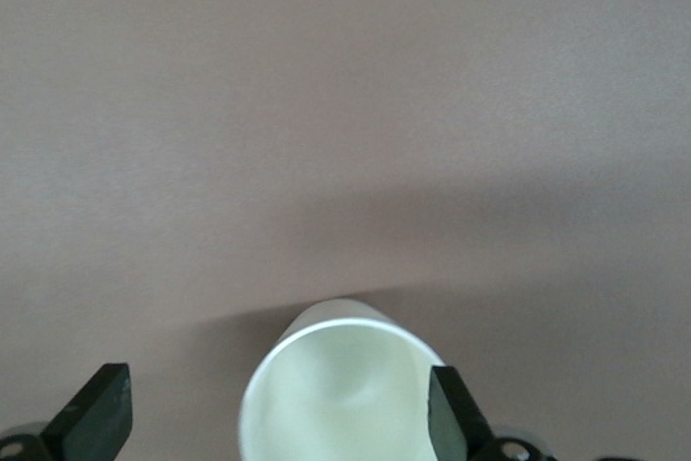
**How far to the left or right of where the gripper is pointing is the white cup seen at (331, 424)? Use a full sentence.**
The arm's lateral step to align the jaws with the white cup seen at (331, 424) is 20mm to the right.

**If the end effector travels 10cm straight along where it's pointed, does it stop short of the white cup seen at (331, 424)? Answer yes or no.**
no

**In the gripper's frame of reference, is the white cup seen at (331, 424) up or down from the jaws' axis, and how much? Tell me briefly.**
Shift 49mm down.

